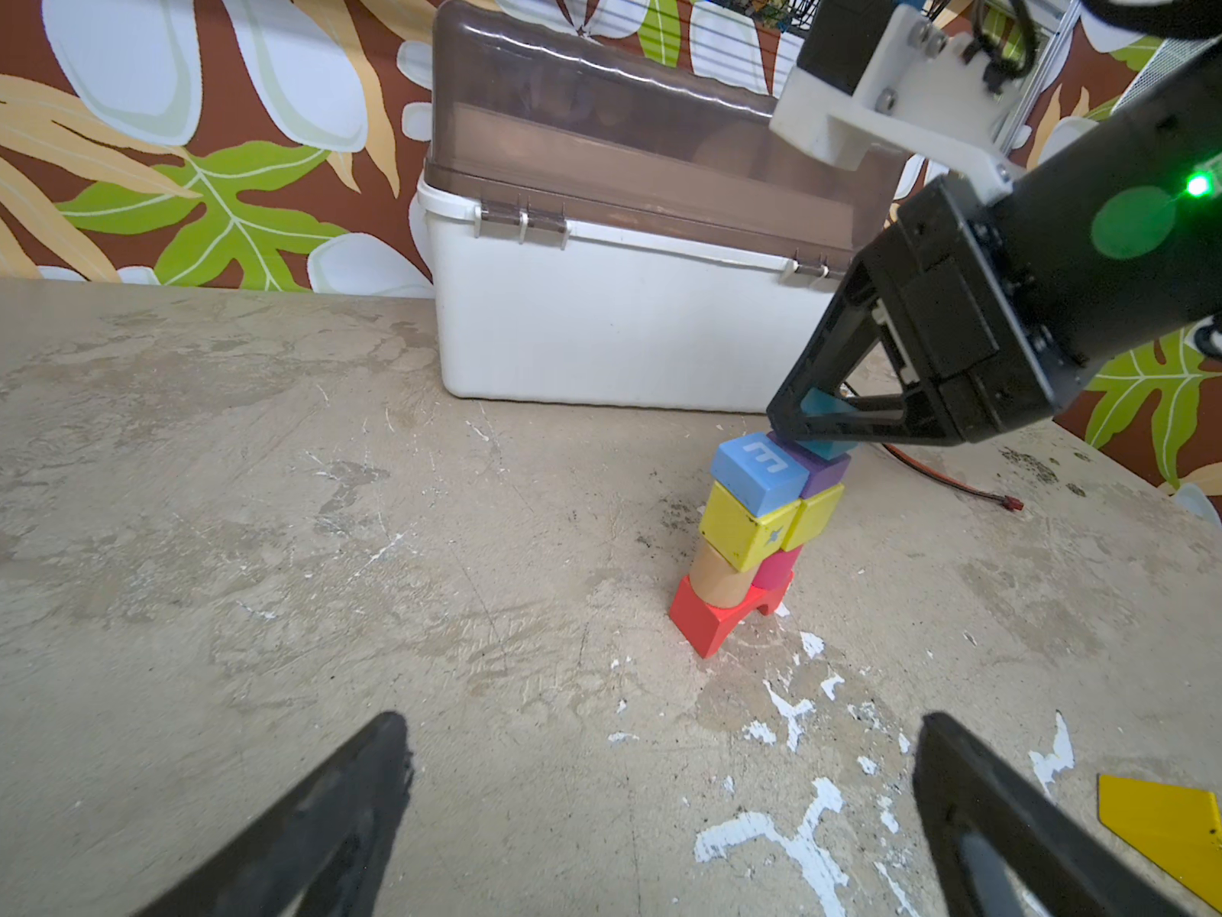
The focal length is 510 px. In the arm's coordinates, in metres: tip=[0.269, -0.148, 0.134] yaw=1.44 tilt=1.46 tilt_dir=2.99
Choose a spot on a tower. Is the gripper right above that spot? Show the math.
Tower: pixel (757, 539)
Where the gripper would land: below the picture
Offset right in the picture ≈ 0.055 m
Offset up in the picture ≈ 0.113 m
Picture right, in the arm's axes = (cos(yaw), sin(yaw)) = (cos(1.44), sin(1.44)) = (0.130, 0.991)
Picture up, in the arm's axes = (-sin(yaw), cos(yaw)) = (-0.991, 0.130)
Move = offset right · picture right + offset up · picture up = 0.055 · (0.130, 0.991) + 0.113 · (-0.991, 0.130) = (-0.105, 0.069) m
Target = tip + move = (0.269, -0.148) + (-0.105, 0.069) = (0.164, -0.079) m
Length of the move = √((-0.105)² + 0.069²) = 0.126 m
Lined up (within 0.02 m)? 0.126 ≥ 0.02, so no
